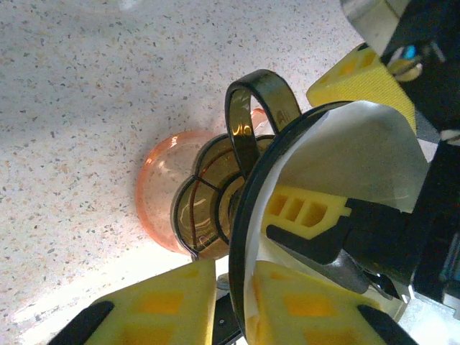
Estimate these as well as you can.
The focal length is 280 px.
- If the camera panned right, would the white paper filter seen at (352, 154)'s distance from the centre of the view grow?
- No.
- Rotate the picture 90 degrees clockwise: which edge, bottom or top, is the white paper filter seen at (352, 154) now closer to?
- Bottom.
